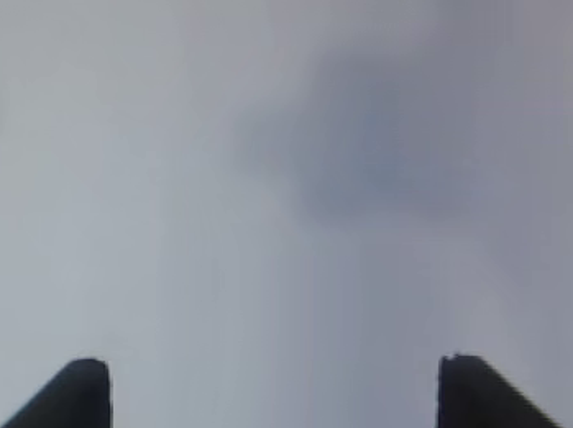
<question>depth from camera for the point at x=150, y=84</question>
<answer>302 mm</answer>
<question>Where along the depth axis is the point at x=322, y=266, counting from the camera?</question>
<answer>314 mm</answer>
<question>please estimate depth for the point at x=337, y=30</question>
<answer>318 mm</answer>
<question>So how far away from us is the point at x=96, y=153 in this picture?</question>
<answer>298 mm</answer>
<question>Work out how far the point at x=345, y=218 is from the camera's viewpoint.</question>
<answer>317 mm</answer>
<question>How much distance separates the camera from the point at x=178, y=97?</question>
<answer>304 mm</answer>
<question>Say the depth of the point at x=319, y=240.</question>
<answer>314 mm</answer>
